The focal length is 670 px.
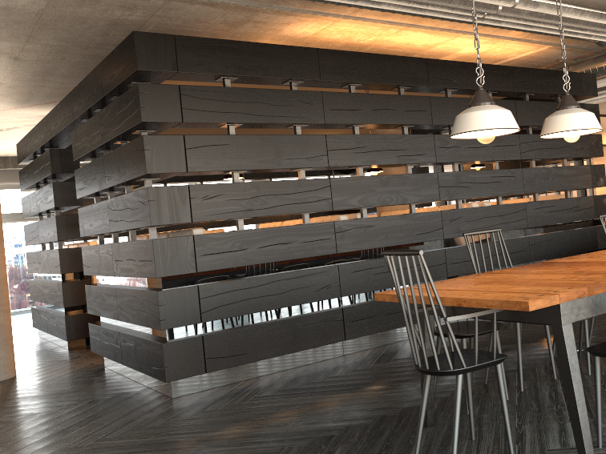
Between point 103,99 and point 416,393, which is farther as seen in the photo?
point 103,99

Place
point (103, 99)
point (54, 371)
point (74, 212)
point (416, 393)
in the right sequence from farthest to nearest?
point (74, 212) → point (54, 371) → point (103, 99) → point (416, 393)

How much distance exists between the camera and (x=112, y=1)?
574cm

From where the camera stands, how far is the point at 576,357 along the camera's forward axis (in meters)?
2.73

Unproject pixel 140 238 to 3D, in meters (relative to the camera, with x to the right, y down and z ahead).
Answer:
(-1.51, 0.10, 7.12)

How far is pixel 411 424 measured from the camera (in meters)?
3.79

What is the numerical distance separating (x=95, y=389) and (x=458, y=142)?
155 inches

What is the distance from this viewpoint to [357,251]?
6.18 m

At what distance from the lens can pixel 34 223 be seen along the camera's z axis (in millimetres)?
9958

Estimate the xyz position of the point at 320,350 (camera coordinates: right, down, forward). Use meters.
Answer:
(0.17, 1.07, 5.97)

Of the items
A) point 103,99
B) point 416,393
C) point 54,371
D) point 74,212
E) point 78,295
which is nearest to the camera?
point 416,393

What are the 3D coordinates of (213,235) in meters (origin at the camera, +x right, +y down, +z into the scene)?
(-0.66, 0.06, 5.54)

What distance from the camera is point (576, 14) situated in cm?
512

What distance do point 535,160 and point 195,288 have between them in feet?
13.5

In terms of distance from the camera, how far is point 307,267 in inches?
234

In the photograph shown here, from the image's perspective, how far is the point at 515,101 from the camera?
7.11m

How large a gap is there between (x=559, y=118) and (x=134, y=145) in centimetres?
337

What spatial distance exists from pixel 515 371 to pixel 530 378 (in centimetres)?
25

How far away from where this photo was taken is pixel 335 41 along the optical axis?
714cm

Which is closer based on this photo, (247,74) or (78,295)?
(247,74)

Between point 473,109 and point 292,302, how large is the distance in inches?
120

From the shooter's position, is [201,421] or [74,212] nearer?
[201,421]

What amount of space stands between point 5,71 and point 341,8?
3838mm
